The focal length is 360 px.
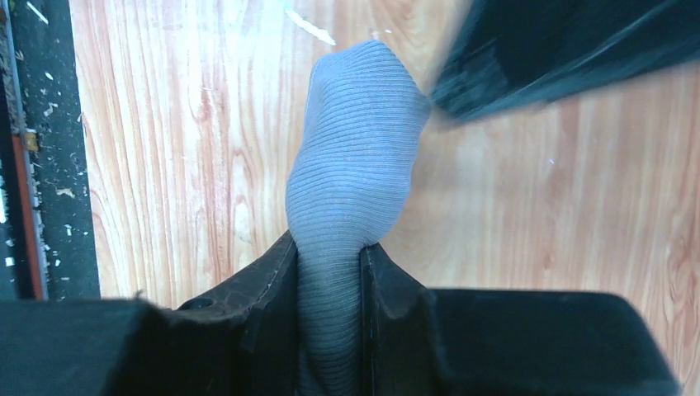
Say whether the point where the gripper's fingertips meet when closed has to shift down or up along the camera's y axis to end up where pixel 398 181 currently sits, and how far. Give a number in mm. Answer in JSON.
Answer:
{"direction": "up", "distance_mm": 23}

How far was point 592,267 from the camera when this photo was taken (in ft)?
0.750

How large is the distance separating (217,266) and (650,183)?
0.273m

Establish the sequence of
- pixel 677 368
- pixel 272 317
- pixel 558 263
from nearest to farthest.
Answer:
pixel 272 317 → pixel 558 263 → pixel 677 368

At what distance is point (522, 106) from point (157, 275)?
18.8 centimetres

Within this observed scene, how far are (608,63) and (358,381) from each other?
0.350ft

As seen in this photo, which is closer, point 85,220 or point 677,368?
point 85,220

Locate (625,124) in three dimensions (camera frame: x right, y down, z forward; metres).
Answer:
(0.173, -0.044, 0.217)

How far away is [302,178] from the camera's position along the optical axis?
116 mm

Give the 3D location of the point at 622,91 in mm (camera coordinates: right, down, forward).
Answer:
(168, -63, 213)

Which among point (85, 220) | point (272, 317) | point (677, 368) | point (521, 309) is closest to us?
point (521, 309)

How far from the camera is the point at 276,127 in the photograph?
0.610 ft

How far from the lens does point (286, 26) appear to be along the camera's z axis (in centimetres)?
17.9

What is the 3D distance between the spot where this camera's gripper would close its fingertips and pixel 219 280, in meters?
0.083

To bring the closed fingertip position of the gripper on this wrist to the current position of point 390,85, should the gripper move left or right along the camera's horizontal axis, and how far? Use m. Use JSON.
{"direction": "right", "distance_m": 0.020}

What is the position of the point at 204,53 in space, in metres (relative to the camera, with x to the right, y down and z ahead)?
(-0.071, -0.071, 0.175)

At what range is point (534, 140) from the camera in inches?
8.24

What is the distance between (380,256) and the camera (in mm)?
110

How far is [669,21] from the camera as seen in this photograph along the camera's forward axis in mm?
61

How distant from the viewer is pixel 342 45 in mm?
185

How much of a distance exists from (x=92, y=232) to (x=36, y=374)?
205 millimetres

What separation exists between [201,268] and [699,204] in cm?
31.8

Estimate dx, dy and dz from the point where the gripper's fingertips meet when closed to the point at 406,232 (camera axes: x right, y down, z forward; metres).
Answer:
(0.041, 0.003, 0.057)

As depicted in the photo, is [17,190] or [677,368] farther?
[677,368]

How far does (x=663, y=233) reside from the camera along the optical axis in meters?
0.233

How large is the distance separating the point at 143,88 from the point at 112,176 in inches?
1.84

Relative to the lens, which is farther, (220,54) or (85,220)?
(85,220)
